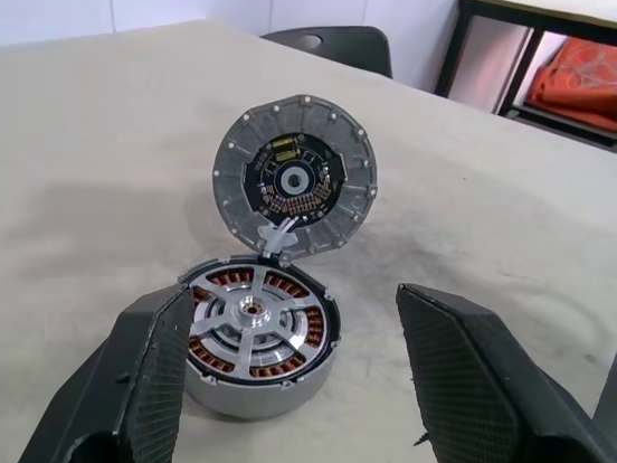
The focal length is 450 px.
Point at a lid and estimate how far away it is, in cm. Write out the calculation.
Position in the image: (295, 163)
Opposite edges: (215, 200), (372, 155)
Size in pixels = sqrt((372 - 215)^2 + (200 - 155)^2) = 163 px
True size ≈ 8.8 cm
Distance from the camera = focal length * true size / size in pixels = 450 * 8.8 / 163 = 24.3 cm
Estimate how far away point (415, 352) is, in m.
0.10
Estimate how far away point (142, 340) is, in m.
0.07
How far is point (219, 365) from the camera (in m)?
0.21
